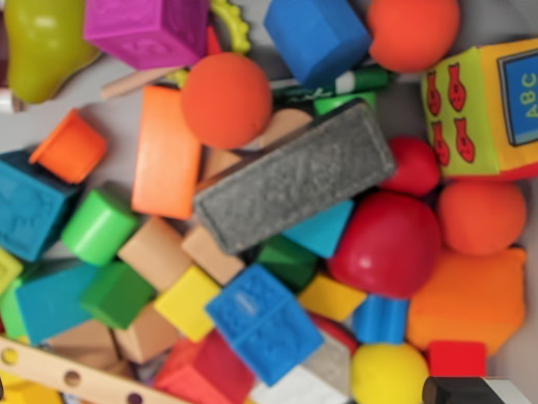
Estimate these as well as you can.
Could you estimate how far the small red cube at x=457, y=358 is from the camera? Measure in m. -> Depth: 0.416 m.
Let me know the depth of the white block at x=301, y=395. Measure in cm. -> Roughly 39.6 cm from the viewpoint.
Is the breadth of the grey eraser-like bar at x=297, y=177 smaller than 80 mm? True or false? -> true
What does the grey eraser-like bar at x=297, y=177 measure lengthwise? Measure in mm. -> I make the grey eraser-like bar at x=297, y=177 about 125 mm.
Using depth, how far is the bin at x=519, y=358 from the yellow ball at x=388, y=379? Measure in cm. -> 10.2 cm
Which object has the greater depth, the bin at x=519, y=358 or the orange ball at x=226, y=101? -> The bin sits farther back.
